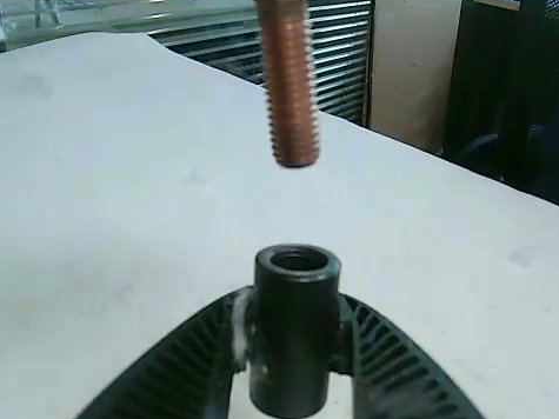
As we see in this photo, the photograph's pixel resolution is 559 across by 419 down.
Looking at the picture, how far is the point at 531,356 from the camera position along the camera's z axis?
0.966 ft

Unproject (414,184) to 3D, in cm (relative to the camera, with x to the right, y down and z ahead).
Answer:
(11.7, -2.2, 45.3)

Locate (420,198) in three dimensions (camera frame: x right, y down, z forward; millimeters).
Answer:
(117, -9, 433)

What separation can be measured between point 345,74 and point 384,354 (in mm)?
1130

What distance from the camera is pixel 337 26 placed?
1.107 meters

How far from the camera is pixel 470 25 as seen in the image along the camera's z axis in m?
1.528

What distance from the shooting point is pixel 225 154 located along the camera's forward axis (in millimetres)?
463

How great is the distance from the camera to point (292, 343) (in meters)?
0.123

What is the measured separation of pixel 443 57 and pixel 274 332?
4.996 feet

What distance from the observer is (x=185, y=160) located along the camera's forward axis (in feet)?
1.468

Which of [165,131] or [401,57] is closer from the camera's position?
[165,131]

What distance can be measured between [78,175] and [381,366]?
1.169 ft

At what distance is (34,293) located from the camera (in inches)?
11.81

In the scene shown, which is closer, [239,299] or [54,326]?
[239,299]

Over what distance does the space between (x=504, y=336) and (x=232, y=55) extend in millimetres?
761

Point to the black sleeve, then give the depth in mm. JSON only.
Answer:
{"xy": [297, 328], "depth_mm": 122}

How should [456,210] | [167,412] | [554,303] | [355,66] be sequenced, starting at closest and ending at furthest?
[167,412], [554,303], [456,210], [355,66]

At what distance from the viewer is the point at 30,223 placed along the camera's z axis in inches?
13.97
